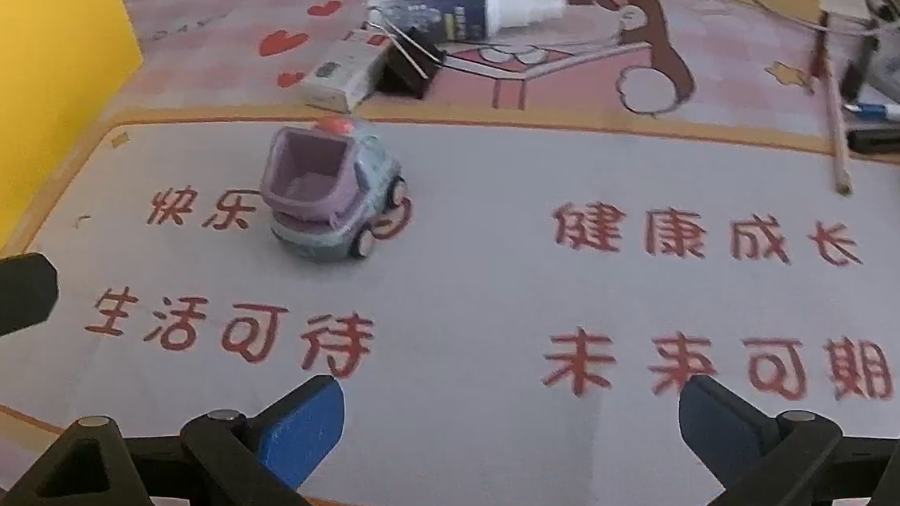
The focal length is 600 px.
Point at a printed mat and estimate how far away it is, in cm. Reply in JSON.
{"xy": [611, 207], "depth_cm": 25.0}
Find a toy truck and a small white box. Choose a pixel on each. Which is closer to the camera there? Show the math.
Toy truck: at (332, 207), depth ≈ 21.1 cm
Small white box: at (343, 76), depth ≈ 29.3 cm
Depths: 21.1 < 29.3
Answer: toy truck
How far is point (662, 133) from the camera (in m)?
0.282
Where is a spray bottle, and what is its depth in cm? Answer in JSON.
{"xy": [468, 15], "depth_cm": 32.0}
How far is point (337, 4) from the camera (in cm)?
38.4
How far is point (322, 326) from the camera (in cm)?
21.3
